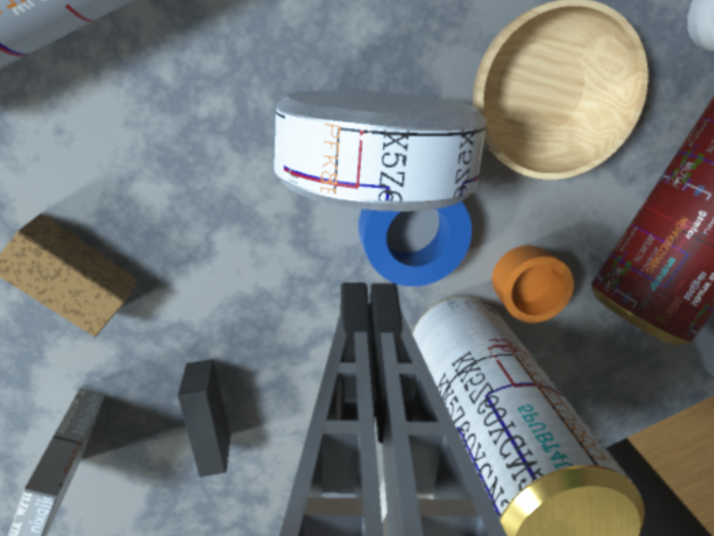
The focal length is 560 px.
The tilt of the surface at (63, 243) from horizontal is 90 degrees.
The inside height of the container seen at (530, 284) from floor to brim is 0.014 m.
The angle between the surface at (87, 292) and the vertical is 90 degrees.
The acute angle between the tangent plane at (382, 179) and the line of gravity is 82 degrees.
